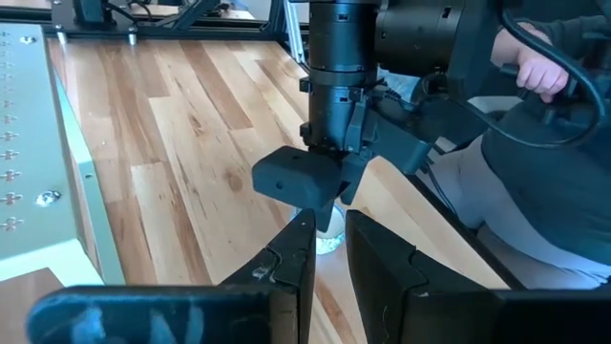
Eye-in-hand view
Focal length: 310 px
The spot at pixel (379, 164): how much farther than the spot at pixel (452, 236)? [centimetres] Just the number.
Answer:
7.6
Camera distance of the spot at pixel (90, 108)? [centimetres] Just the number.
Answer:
42.5
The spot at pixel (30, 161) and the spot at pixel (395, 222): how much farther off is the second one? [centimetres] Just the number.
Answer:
24.0
